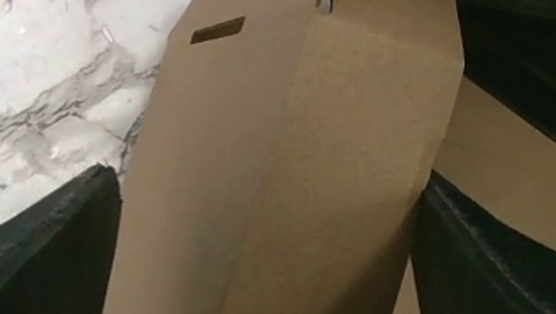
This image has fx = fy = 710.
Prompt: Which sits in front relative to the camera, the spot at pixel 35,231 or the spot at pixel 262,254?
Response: the spot at pixel 35,231

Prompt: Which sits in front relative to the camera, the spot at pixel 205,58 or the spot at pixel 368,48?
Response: the spot at pixel 368,48

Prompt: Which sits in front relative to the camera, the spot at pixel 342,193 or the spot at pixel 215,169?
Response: the spot at pixel 342,193

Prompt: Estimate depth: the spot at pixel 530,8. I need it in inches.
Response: 5.6 inches

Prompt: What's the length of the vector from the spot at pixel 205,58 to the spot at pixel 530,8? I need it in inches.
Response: 3.4 inches

